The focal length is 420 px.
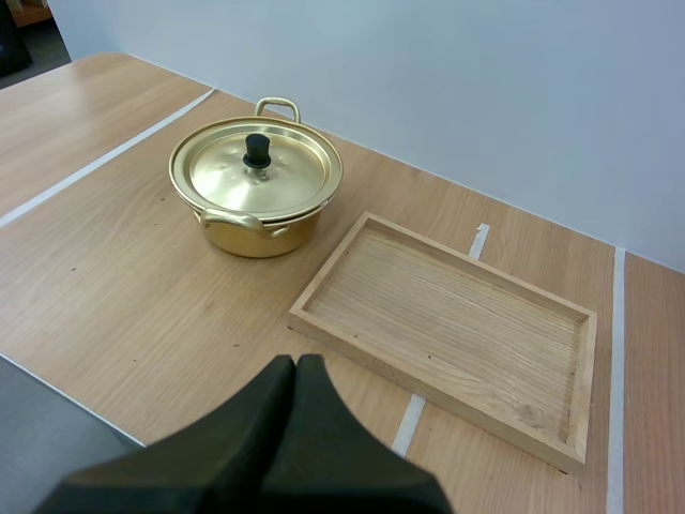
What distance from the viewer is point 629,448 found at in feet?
1.14

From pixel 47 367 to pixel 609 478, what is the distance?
1.507 feet

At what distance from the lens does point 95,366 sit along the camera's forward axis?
0.34 metres

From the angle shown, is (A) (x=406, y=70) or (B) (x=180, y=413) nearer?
(B) (x=180, y=413)

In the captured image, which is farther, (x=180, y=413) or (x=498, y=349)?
(x=498, y=349)

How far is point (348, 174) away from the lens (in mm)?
543

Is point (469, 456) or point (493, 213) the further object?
point (493, 213)

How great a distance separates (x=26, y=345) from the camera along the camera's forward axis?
339 millimetres

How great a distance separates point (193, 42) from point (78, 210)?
0.32m

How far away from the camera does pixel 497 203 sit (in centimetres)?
54.1

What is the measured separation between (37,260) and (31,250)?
0.02 metres

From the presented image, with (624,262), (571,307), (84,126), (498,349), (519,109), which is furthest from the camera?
(84,126)

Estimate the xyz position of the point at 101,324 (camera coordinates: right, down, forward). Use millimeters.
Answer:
(-214, 56, 360)

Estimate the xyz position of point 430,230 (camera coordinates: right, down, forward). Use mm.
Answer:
(101, -36, 493)

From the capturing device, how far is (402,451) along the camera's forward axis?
322 millimetres

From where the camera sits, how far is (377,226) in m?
0.46

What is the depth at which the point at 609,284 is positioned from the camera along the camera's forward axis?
18.55 inches

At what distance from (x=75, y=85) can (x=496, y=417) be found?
2.273 feet

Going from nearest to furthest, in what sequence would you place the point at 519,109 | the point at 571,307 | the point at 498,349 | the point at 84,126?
the point at 498,349 → the point at 571,307 → the point at 519,109 → the point at 84,126

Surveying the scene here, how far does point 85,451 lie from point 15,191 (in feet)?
2.31

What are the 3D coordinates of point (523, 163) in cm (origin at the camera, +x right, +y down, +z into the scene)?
(21.6, -11.8, 50.0)

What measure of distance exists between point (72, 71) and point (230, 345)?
21.34 inches

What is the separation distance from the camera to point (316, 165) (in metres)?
0.43
